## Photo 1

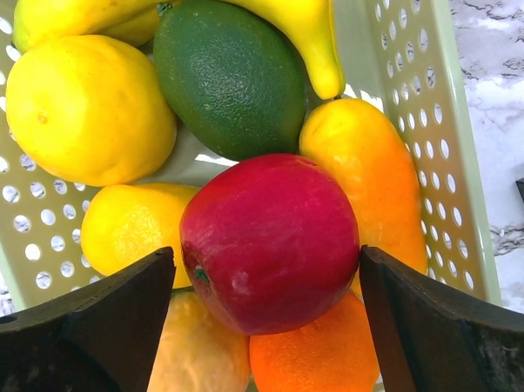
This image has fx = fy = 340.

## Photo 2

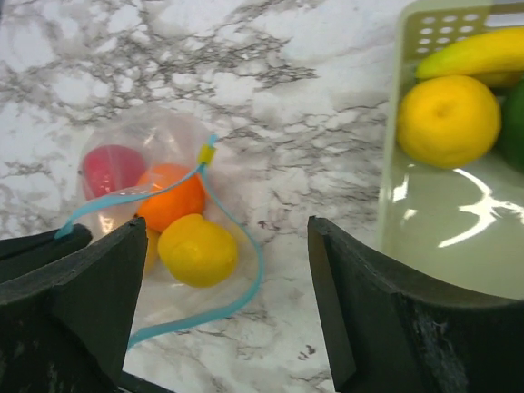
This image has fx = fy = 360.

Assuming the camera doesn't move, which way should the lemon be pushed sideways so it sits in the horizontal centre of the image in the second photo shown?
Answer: left
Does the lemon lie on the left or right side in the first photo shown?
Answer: left
